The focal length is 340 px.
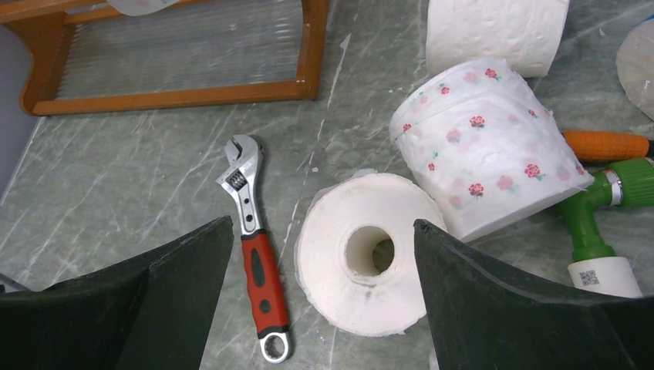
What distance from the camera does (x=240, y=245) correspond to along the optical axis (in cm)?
38.3

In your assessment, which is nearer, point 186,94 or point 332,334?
point 332,334

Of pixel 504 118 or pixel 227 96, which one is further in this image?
pixel 227 96

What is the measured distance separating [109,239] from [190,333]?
0.42m

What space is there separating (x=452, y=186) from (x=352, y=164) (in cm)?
14.4

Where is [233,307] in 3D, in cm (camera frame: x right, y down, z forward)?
(-11.0, 13.6, 36.7)

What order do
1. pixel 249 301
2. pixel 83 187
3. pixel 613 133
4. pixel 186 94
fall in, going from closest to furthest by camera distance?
pixel 613 133, pixel 249 301, pixel 186 94, pixel 83 187

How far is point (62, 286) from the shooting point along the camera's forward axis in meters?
0.08

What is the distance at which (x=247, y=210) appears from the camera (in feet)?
1.25

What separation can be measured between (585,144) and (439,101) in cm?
13.9

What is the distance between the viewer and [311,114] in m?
0.40

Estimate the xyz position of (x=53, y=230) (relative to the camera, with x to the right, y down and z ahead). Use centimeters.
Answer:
(-40.9, 6.9, 48.4)

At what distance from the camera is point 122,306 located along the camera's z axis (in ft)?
0.24

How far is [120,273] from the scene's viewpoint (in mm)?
85

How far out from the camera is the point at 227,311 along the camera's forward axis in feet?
1.21

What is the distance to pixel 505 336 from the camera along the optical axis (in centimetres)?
6.9

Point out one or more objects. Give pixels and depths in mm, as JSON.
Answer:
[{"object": "upright plain white roll", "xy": [362, 255], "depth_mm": 255}, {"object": "printed roll", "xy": [487, 147], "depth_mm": 227}]

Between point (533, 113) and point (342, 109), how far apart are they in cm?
20.5
